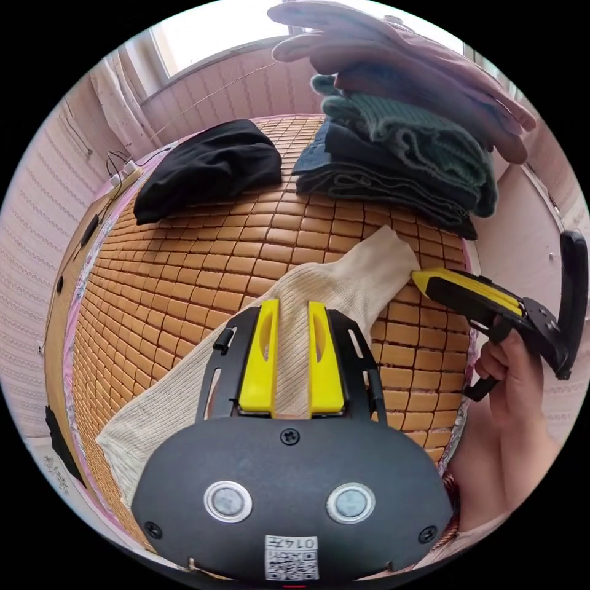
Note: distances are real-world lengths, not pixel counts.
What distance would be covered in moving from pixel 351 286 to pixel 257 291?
0.373ft

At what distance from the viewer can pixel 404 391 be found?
16.0cm

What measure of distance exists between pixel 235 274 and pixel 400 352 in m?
0.23

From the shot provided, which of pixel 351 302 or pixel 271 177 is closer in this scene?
pixel 351 302

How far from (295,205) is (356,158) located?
0.378 feet

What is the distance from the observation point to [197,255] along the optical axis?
240 millimetres

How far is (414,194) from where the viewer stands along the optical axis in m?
0.17

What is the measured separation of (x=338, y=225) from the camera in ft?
0.74

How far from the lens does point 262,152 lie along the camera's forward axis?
249 millimetres

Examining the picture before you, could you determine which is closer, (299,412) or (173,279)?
(299,412)

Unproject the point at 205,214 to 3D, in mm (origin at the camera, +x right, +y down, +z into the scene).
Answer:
(-169, -157, 266)

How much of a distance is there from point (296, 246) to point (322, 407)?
200 mm

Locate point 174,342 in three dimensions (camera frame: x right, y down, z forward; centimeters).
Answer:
(-17.6, 5.8, 20.5)

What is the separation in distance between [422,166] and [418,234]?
4.10 inches

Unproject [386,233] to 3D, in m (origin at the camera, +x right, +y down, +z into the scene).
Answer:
(0.123, -0.093, 0.212)

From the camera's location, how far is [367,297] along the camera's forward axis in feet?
0.63

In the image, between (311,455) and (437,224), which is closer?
(311,455)

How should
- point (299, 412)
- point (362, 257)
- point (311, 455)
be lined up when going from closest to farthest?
1. point (311, 455)
2. point (299, 412)
3. point (362, 257)

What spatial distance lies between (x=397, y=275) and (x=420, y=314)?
0.06 metres

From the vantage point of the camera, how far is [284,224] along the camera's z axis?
23.7 centimetres

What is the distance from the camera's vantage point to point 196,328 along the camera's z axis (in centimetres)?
20.7

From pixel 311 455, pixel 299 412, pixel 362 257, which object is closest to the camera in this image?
pixel 311 455

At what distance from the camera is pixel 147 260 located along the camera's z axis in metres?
0.26
